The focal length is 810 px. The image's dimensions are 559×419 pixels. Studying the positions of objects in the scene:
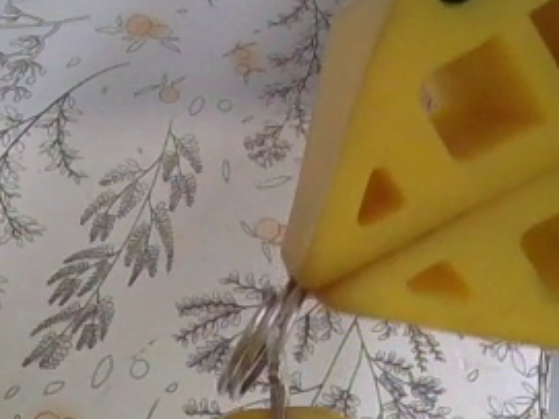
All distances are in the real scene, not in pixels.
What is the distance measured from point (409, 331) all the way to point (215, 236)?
0.074 meters

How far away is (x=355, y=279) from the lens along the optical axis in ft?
0.292

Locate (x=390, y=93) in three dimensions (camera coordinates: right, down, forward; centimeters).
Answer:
(1.1, -1.2, 8.1)

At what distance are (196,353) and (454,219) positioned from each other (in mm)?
184

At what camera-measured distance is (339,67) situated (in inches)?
3.62

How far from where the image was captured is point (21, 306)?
0.847 ft

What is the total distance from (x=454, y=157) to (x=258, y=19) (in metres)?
0.287

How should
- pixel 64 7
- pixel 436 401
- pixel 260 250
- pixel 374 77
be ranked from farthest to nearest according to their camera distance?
pixel 64 7
pixel 260 250
pixel 436 401
pixel 374 77

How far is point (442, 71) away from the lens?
0.290 feet

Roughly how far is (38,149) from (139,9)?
0.293 feet

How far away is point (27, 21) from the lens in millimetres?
334

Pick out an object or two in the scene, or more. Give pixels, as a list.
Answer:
- key (267, 341)

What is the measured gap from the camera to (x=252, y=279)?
278mm

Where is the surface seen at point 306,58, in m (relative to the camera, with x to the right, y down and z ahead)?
(0.012, -0.066, 0.347)

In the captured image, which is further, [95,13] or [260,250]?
[95,13]

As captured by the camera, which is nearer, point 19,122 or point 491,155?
point 491,155

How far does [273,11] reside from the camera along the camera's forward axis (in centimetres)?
36.2

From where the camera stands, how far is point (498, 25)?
0.078 metres
